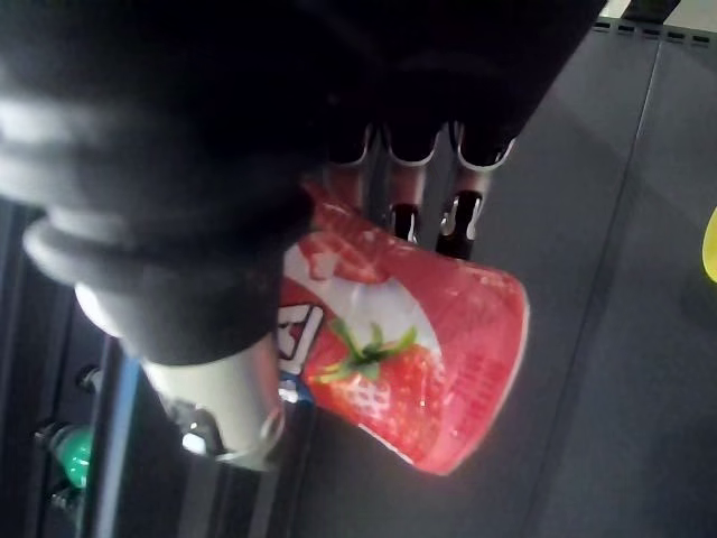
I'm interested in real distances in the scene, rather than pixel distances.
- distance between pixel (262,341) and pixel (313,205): 3.0 cm
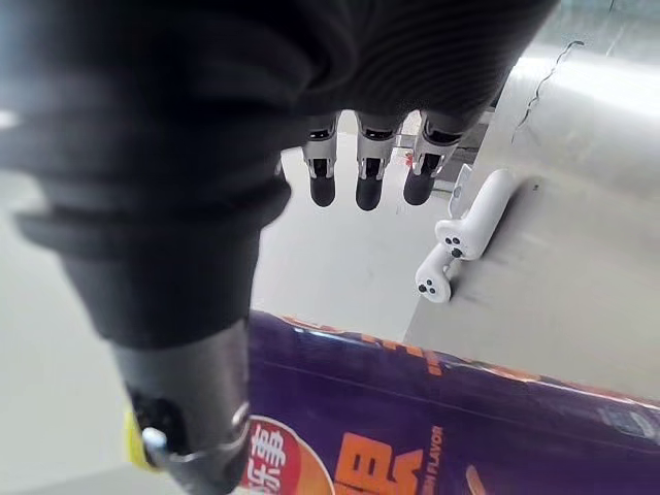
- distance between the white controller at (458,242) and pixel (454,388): 39.8 cm
